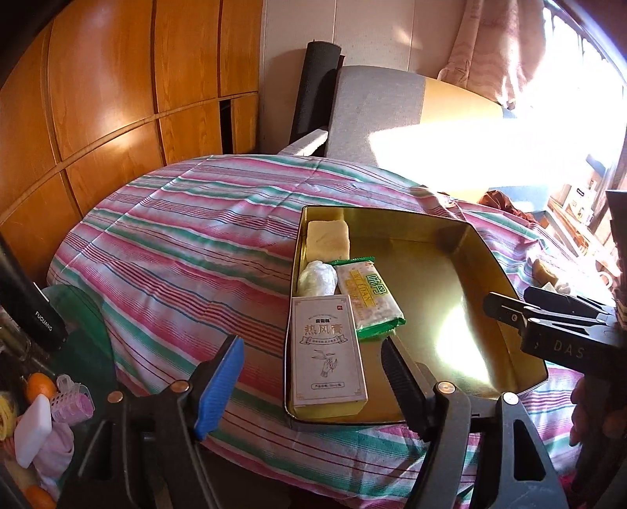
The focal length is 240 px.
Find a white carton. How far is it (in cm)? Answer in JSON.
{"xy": [327, 351], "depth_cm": 17.4}
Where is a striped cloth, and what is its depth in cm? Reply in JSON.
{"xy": [176, 235], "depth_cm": 35.0}
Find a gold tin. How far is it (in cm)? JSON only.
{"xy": [451, 250], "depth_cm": 35.4}
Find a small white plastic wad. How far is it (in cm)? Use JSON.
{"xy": [318, 279], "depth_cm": 25.0}
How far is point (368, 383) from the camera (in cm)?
20.7
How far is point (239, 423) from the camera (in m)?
0.174
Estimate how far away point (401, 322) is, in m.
0.236
